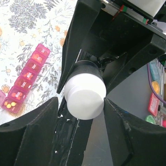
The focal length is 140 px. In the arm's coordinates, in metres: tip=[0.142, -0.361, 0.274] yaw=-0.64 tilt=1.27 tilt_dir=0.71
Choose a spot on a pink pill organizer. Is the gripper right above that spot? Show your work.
Pink pill organizer: at (22, 83)
Going straight down, the gripper lands at: (80, 100)
Offset right in the picture ≈ -0.021 m
Offset up in the picture ≈ 0.078 m
Picture right, in the arm's axes = (cos(yaw), sin(yaw)) = (cos(-0.64), sin(-0.64)) = (0.802, -0.597)
Picture up, in the arm's axes = (-sin(yaw), cos(yaw)) = (0.597, 0.802)
Move = offset right × picture right + offset up × picture up = -0.021 × (0.802, -0.597) + 0.078 × (0.597, 0.802) = (0.030, 0.075) m
New position = tip + move = (0.142, -0.361) + (0.030, 0.075) = (0.172, -0.286) m
Distance to move = √(0.030² + 0.075²) = 0.081 m
Lined up (within 0.02 m)? 0.081 ≥ 0.02, so no
